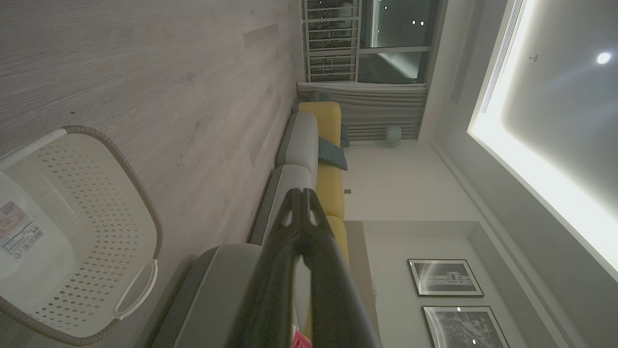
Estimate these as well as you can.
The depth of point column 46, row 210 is 392 millimetres.
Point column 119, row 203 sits 448 millimetres from the camera.
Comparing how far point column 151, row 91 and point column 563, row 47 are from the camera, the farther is point column 563, row 47.
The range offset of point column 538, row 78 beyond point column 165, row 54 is 1924 millimetres.
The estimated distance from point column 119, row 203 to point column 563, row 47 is 3907 millimetres.
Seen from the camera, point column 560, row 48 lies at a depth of 2377 millimetres.
